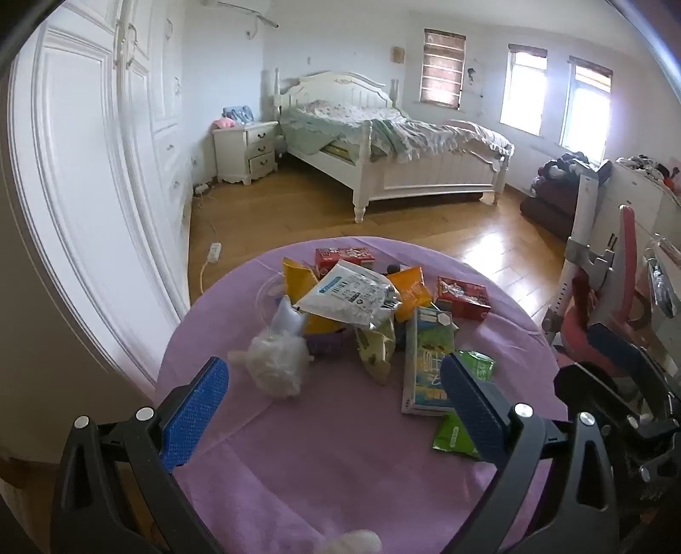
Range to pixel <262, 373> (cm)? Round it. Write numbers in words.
twenty-four centimetres
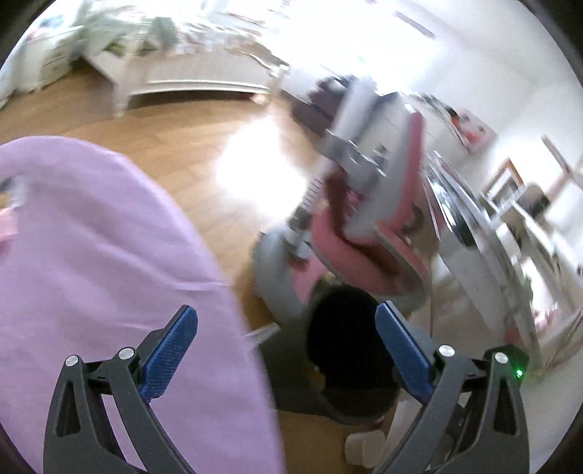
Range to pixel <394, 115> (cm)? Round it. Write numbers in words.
one hundred ninety-seven centimetres
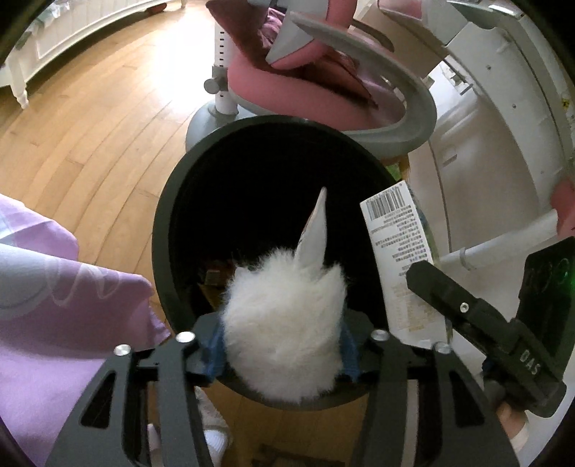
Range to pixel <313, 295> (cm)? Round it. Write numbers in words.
ten centimetres
